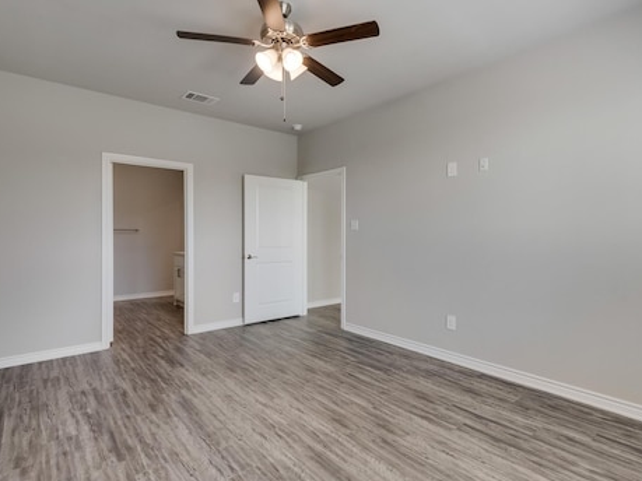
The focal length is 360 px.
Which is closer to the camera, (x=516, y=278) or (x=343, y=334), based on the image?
(x=516, y=278)

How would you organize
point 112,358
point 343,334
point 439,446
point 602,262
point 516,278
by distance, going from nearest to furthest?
point 439,446, point 602,262, point 516,278, point 112,358, point 343,334

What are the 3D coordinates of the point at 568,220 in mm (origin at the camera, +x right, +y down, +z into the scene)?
(1919, -160, 2770)

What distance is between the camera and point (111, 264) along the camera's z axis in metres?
4.01

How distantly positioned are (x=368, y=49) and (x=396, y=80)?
2.28 ft

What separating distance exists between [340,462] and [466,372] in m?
1.78

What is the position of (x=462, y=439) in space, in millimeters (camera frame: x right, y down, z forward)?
(879, 1233, 2265)

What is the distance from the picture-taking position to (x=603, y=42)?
8.37ft

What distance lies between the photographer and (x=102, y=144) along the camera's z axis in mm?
3957

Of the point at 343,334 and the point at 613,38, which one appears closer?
the point at 613,38

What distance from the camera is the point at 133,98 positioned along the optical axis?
4064 mm

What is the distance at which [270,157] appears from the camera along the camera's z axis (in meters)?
5.32

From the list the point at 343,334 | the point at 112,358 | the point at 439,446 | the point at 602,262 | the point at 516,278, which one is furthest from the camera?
the point at 343,334

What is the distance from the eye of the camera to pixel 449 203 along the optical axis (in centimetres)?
356

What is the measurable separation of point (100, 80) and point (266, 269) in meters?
2.90

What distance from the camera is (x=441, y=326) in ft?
12.0

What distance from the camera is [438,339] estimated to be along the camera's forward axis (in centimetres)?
370

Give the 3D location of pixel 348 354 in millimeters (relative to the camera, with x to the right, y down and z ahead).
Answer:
(297, 1191, 3826)

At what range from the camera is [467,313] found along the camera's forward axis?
3.43 meters

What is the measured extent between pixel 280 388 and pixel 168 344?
1.81 m

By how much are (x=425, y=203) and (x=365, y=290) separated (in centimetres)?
136

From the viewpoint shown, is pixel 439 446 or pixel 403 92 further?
pixel 403 92

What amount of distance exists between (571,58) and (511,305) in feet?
6.64
